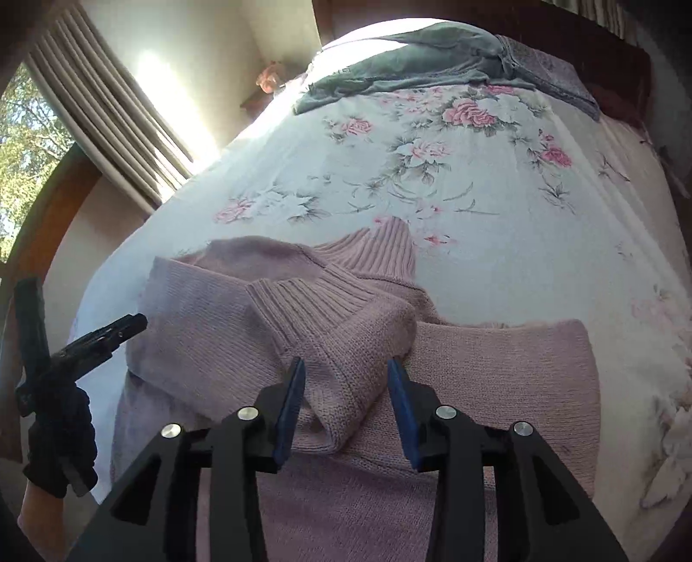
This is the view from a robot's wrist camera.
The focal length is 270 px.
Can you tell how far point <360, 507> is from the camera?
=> 13 cm
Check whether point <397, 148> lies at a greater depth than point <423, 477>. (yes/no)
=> yes
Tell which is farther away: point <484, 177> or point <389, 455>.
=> point <484, 177>
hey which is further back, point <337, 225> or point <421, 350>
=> point <337, 225>
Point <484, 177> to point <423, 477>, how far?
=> 49 cm
